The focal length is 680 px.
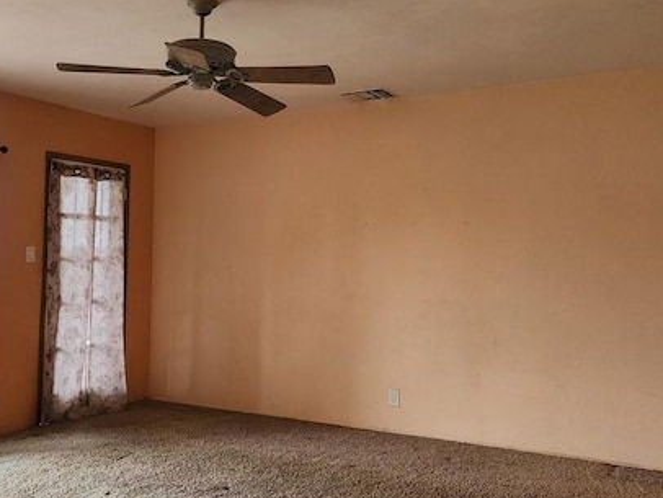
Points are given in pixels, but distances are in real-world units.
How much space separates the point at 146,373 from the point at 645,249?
4.19 metres

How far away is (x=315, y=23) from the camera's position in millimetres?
3437

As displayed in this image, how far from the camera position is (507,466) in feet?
14.3

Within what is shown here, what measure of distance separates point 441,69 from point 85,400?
366cm

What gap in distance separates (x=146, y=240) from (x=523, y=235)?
130 inches

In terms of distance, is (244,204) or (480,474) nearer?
(480,474)

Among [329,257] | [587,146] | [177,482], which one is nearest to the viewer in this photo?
[177,482]

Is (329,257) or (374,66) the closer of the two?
(374,66)

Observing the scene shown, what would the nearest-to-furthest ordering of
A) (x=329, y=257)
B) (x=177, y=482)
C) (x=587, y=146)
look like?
(x=177, y=482) < (x=587, y=146) < (x=329, y=257)

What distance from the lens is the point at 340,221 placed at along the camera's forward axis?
17.7 ft

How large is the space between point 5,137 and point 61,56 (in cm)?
119

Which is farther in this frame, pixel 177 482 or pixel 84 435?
pixel 84 435

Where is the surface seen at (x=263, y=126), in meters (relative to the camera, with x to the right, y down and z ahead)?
(-0.58, -1.04, 5.71)

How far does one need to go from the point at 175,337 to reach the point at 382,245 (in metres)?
2.14

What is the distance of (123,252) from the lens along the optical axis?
5.71 m

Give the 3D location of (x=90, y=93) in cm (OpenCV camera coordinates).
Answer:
(-176, -113, 482)

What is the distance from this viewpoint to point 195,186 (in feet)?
19.8

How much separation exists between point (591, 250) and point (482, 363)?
1.05 meters

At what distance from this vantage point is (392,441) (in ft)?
15.9

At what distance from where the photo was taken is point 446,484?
3987mm

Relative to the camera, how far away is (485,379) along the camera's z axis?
4851mm

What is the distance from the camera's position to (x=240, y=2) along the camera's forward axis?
3.10m

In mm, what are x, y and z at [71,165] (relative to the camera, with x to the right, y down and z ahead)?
(-2080, -664, 5281)
